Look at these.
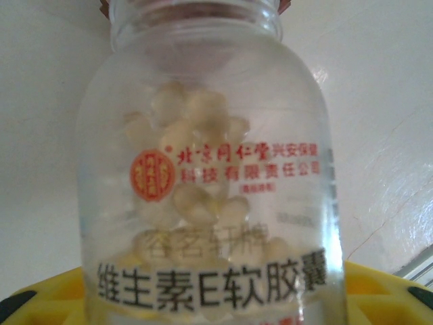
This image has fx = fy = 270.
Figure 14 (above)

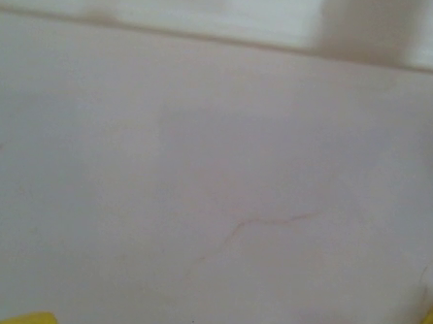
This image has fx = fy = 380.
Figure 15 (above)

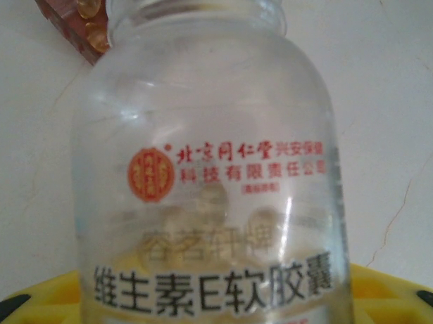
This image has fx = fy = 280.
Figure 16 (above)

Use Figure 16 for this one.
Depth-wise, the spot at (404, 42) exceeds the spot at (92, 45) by 8 centimeters.
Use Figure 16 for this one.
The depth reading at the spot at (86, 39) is 11 centimeters.
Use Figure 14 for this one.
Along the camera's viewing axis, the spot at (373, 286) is 7 centimeters out.
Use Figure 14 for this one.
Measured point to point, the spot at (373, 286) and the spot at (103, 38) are 11 centimeters apart.
